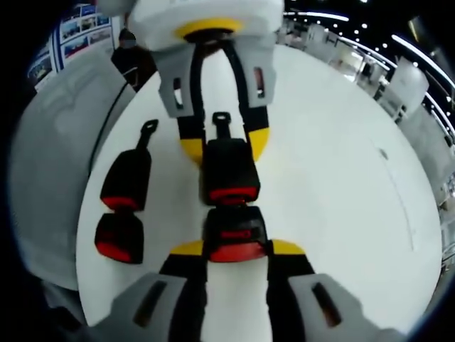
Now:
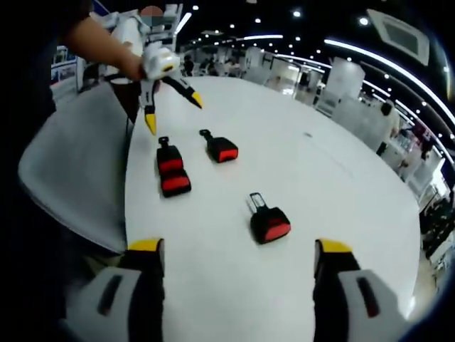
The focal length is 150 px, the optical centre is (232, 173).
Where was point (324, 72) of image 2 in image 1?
[389, 69]
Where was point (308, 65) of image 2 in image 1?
[373, 57]
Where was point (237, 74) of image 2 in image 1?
[298, 47]
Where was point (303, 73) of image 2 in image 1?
[367, 64]
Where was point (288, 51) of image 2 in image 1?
[354, 37]
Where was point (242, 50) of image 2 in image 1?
[305, 26]
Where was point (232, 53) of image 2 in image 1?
[294, 27]
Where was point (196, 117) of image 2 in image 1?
[222, 89]
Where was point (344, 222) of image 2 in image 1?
out of view
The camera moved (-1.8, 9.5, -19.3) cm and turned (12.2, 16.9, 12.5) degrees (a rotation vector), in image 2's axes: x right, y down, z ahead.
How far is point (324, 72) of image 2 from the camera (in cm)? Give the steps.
In image 1: (389, 69)
Lens distortion: too large to triangulate
Depth: about 340.8 cm
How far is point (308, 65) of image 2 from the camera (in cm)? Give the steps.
In image 1: (373, 57)
Lens distortion: too large to triangulate
Depth: about 381.8 cm
